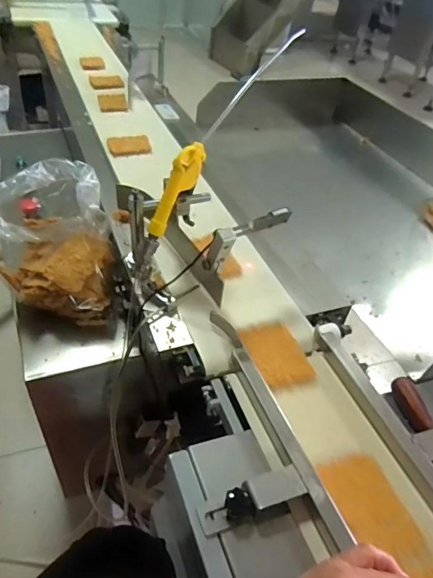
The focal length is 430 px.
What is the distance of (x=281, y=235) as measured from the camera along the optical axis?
76.0 centimetres

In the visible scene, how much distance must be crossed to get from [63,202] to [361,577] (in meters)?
0.66

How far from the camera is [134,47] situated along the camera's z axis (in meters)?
1.09

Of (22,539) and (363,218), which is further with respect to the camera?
(22,539)

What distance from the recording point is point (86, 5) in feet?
5.58

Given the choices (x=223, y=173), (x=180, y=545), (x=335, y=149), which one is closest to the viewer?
(x=180, y=545)

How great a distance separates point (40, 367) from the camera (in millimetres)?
629

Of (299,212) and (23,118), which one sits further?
(23,118)

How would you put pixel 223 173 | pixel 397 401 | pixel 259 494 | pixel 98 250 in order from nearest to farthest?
pixel 259 494
pixel 397 401
pixel 98 250
pixel 223 173

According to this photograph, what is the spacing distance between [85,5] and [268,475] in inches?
73.70

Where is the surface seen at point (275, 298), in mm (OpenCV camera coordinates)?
(83, 14, 637)

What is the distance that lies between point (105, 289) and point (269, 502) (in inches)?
16.50

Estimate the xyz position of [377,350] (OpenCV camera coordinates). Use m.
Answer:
(0.214, 0.083, 0.597)

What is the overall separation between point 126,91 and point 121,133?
208 millimetres

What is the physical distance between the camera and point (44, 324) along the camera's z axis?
2.302 feet

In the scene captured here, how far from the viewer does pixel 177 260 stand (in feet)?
2.22

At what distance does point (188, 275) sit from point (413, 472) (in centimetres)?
36.9

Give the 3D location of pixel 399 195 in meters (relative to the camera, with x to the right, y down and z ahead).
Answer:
(0.373, -0.190, 0.942)

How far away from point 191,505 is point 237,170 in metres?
0.69

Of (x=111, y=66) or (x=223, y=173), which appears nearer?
(x=223, y=173)

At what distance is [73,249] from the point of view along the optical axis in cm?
67.4

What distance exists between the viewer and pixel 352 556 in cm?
33.1

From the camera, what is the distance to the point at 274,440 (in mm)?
460
